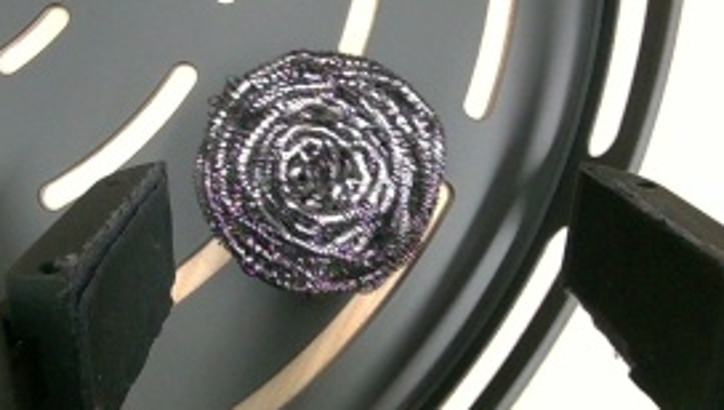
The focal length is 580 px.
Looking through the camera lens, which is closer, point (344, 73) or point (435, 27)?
point (344, 73)

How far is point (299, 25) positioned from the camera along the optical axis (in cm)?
16.6

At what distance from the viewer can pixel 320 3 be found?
167mm

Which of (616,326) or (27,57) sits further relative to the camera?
(27,57)

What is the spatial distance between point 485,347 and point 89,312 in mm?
126

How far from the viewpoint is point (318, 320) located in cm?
16.5

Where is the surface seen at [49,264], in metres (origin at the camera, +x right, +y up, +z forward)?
(-0.037, -0.007, 0.066)

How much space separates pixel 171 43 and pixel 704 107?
161 mm

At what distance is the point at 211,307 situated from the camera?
16.2 cm

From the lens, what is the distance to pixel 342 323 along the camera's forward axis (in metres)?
0.166

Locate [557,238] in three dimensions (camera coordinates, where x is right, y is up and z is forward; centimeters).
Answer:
(5.6, -0.9, 17.3)

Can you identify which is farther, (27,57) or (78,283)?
(27,57)

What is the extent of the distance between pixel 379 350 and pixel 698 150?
0.113 metres

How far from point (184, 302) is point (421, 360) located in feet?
0.225

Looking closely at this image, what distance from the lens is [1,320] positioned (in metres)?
0.064

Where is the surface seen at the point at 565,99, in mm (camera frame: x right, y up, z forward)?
(60, 31, 174)

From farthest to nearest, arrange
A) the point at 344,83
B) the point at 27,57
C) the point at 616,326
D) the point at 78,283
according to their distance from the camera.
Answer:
the point at 27,57 > the point at 344,83 > the point at 616,326 > the point at 78,283

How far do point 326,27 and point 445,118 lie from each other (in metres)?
0.044

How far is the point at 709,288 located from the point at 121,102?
14.6cm

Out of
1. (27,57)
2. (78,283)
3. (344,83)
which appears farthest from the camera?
(27,57)

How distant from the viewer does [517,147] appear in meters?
0.172

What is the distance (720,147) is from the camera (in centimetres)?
18.1

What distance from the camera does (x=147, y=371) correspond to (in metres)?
0.160
